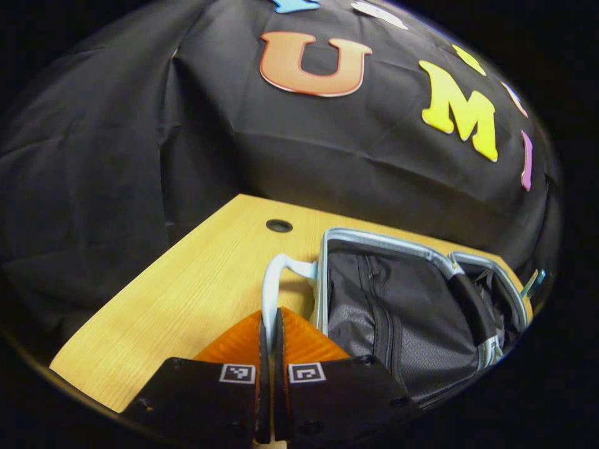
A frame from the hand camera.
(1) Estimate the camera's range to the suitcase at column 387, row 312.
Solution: 17.5 centimetres.
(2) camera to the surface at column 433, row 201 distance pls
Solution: Close to 48.2 centimetres.
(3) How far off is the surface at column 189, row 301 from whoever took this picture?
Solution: 16.4 centimetres.
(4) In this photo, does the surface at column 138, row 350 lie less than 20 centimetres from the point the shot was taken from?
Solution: yes
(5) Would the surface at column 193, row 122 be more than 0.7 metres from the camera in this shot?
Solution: no
